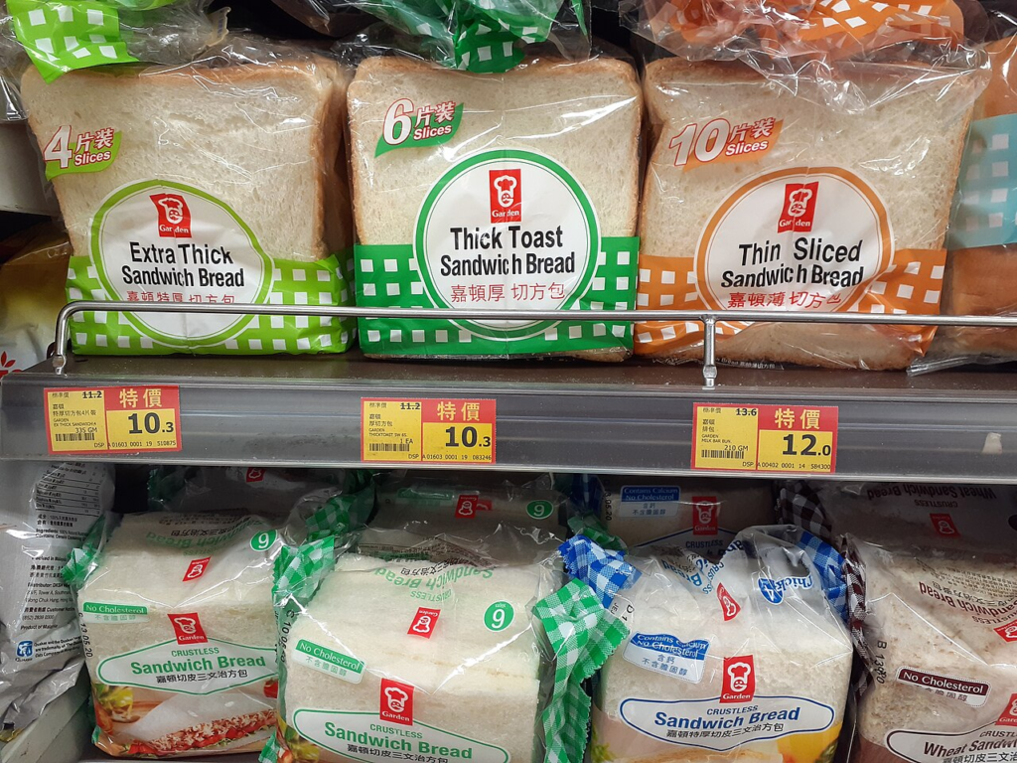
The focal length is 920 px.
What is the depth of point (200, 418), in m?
0.358
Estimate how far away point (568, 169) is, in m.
0.385
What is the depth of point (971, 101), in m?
0.370
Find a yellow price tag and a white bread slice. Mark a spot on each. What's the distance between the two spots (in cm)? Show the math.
Yellow price tag: pixel (113, 419), depth ≈ 36.0 cm
White bread slice: pixel (810, 137), depth ≈ 37.5 cm
Difference in the image plane ≈ 30.1 cm
Depth difference = 37.5 − 36.0 = 1.5 cm
Straight-line distance = √(difference in the image plane² + depth difference²) = √(30.1² + 1.5²) = 30.1 cm
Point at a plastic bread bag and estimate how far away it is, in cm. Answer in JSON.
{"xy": [800, 205], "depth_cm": 38.1}
